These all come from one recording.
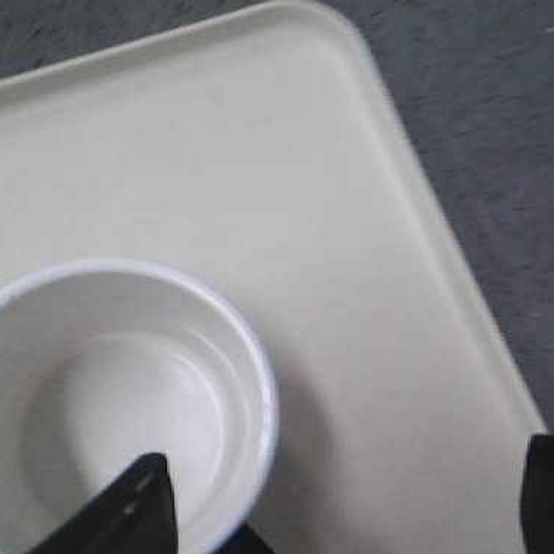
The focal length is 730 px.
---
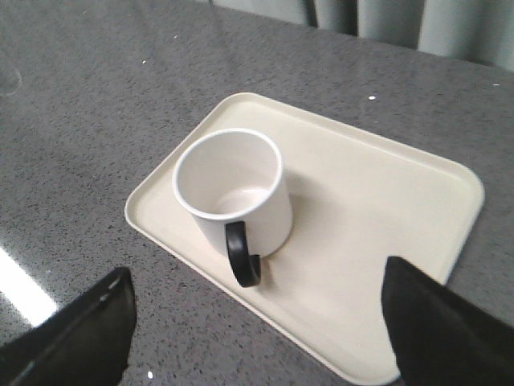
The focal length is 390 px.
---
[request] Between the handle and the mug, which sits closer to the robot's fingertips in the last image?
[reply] handle
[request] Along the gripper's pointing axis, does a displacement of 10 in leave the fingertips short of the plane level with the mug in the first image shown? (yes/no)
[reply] no
